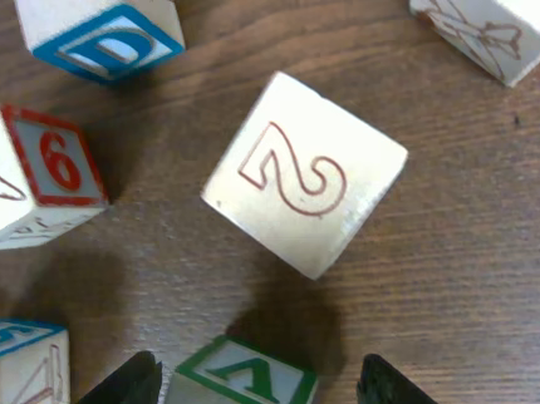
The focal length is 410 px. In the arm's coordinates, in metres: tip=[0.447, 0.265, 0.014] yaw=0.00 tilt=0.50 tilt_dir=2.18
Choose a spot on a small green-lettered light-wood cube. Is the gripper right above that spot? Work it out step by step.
Small green-lettered light-wood cube: pixel (239, 399)
Spot straight below the gripper: (255, 374)
Offset right in the picture ≈ 0.000 m
Offset up in the picture ≈ -0.002 m
Picture right, in the arm's axes = (cos(yaw), sin(yaw)) = (cos(0.00), sin(0.00)) = (1.000, 0.000)
Picture up, in the arm's axes = (-sin(yaw), cos(yaw)) = (0.000, 1.000)
Move = offset right * picture right + offset up * picture up = 0.000 * (1.000, 0.000) + (-0.002) * (0.000, 1.000) = (0.000, -0.002) m
Goal = tip + move = (0.447, 0.265) + (0.000, -0.002) = (0.447, 0.263) m
Length of the move = sqrt(0.000^2 + (-0.002)^2) = 0.002 m
Lined up (within 0.02 m)? 0.002 < 0.02, so yes
